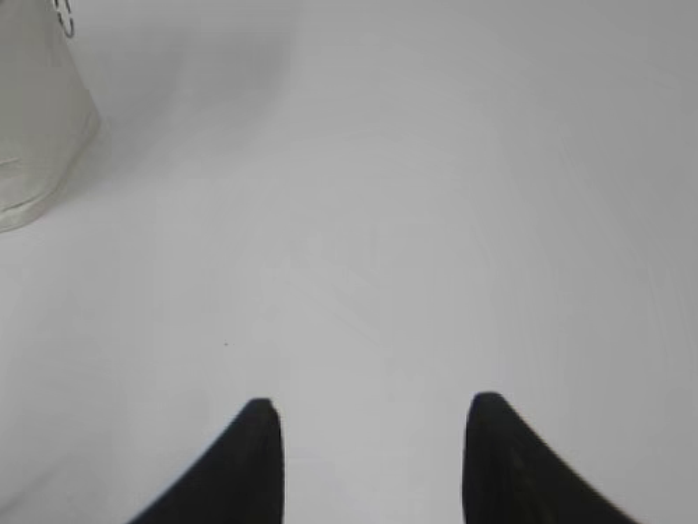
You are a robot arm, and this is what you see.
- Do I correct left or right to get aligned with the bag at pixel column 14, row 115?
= left
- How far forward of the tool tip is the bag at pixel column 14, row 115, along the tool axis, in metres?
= 0.269
